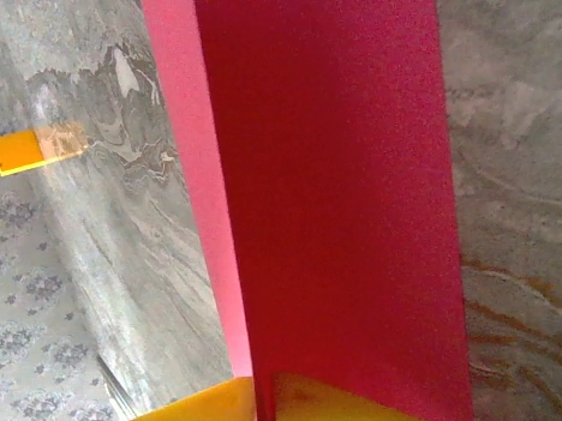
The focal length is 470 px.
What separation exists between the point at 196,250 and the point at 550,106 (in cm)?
13.6

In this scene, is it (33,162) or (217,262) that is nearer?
(217,262)

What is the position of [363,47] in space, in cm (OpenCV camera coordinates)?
(1.2, -2.5, 7.2)

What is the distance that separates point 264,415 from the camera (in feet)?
0.251

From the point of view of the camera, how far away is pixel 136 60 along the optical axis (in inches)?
6.28

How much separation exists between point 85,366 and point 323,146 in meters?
0.749

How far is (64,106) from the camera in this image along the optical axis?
11.11 inches

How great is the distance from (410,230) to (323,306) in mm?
26

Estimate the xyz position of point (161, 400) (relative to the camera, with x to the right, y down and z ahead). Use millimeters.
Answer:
(-91, 144, 348)

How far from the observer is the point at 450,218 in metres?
0.074

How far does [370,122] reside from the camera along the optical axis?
0.248 ft

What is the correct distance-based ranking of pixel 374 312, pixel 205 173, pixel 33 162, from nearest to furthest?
pixel 374 312
pixel 205 173
pixel 33 162

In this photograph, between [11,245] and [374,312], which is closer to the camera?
[374,312]

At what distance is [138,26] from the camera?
5.86 inches

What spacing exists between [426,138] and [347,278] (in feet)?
0.101

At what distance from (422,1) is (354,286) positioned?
49 mm

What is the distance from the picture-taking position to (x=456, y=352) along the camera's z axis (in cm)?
8.2

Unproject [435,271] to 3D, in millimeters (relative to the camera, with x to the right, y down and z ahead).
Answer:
(26, 10, 79)

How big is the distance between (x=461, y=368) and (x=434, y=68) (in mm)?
51

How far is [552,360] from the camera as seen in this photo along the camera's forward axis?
68 millimetres

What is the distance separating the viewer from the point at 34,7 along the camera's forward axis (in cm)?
26.0

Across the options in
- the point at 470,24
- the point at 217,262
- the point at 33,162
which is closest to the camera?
the point at 470,24
